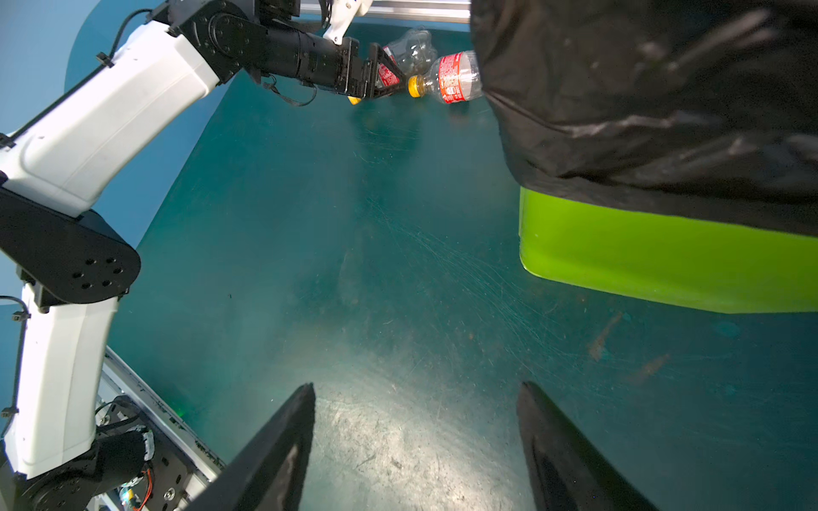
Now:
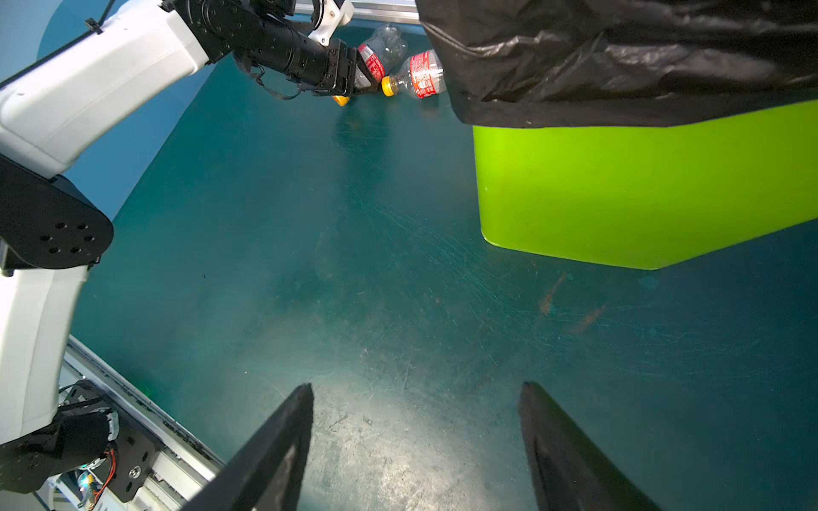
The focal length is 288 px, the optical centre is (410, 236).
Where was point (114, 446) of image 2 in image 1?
[150, 466]
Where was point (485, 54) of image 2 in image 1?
[578, 134]
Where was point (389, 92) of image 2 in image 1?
[415, 93]
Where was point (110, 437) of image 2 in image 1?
[146, 457]
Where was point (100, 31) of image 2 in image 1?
[111, 64]
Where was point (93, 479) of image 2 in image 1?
[133, 495]
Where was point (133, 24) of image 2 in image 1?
[142, 54]
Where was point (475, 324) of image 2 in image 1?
[513, 365]
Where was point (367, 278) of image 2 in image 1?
[394, 307]
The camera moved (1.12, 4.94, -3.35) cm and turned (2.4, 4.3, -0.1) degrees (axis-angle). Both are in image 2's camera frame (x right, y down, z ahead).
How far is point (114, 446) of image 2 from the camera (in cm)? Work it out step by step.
Match in image 1: (150, 466)
Lens distortion: small, but non-square pixels can throw off triangulation
Depth by eye ≈ 40.5 cm
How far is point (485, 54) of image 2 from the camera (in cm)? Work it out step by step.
Match in image 1: (578, 134)
Lens distortion: small, but non-square pixels can throw off triangulation
Depth by eye ≈ 12.6 cm
